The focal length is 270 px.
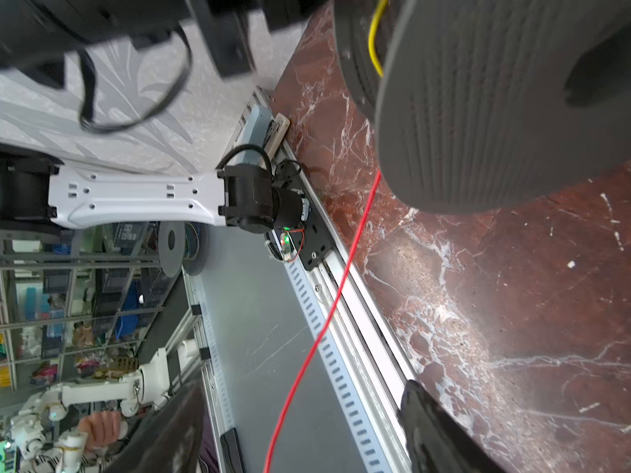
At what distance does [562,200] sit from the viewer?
0.24 m

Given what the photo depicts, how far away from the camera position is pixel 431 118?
96 mm

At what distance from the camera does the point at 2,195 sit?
10.71 inches

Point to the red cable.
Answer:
[341,287]

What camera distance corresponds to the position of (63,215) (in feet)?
0.96

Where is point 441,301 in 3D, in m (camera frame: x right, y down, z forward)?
(0.139, 0.068, 0.305)

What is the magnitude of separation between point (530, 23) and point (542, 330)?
0.26 metres

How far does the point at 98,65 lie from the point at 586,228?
707mm

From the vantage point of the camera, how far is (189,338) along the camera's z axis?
77.5 centimetres

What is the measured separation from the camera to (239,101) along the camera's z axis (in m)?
0.61

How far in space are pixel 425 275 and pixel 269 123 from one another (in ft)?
1.19

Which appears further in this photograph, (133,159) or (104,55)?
(133,159)

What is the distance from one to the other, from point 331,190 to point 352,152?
6.3 cm

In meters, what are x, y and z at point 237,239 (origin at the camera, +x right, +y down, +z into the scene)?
(-0.187, 0.007, 0.620)

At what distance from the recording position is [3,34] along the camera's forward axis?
0.09 metres

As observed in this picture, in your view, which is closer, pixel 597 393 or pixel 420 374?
pixel 597 393

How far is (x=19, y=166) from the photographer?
0.28 m

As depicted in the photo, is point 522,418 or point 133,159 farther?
point 133,159
